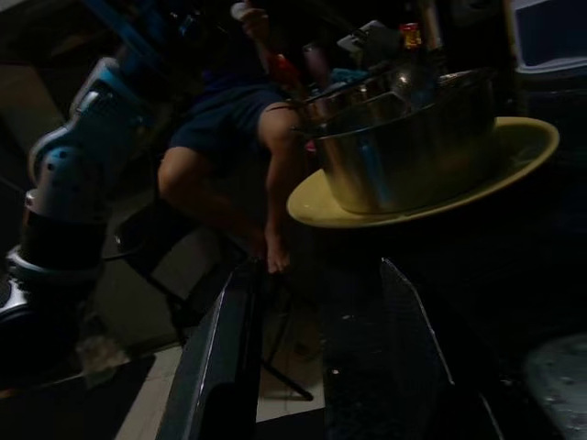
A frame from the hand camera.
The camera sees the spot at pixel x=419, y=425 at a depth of 7 cm.
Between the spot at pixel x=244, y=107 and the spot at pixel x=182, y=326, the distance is 72 cm.
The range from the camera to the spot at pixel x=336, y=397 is 14 cm.
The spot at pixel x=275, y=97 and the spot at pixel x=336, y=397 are 113 cm apart.
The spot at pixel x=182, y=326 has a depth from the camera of 117 cm.
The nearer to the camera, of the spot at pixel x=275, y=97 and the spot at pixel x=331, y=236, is the spot at pixel x=331, y=236.
